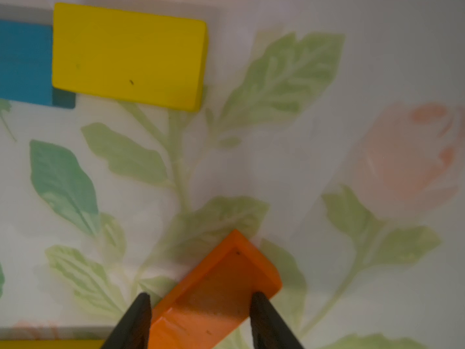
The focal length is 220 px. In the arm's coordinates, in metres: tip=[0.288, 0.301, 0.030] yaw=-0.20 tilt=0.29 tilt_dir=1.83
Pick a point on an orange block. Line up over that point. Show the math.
Orange block: at (214, 292)
Going straight down, the gripper lands at: (203, 295)
Error right in the image: about 0.005 m
Error up in the image: about 0.002 m
Image right, in the arm's axes = (cos(yaw), sin(yaw)) = (cos(-0.20), sin(-0.20)) = (0.980, -0.199)
Image up, in the arm's axes = (-sin(yaw), cos(yaw)) = (0.199, 0.980)
Move = error right * image right + error up * image up = 0.005 * (0.980, -0.199) + 0.002 * (0.199, 0.980) = (0.005, 0.001) m
Goal = tip + move = (0.288, 0.301) + (0.005, 0.001) = (0.293, 0.302) m
Length of the move = sqrt(0.005^2 + 0.001^2) = 0.005 m
Lined up before the move (within 0.02 m)? 0.005 < 0.02, so yes
